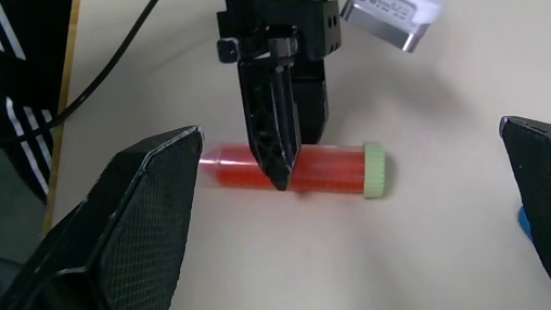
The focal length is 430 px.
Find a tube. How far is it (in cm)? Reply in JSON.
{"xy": [325, 168], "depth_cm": 24.9}
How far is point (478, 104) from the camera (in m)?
0.337
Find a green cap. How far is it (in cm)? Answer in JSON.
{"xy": [374, 153], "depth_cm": 25.1}
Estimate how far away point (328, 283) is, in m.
0.222
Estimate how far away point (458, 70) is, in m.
0.371
